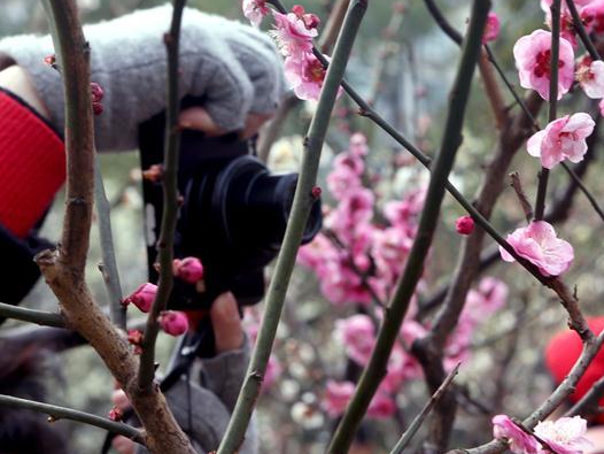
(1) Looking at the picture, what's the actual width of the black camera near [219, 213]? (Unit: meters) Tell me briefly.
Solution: I'd say 0.130 metres.
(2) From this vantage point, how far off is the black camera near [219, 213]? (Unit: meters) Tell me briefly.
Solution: The camera is 1.017 metres from the black camera near [219, 213].
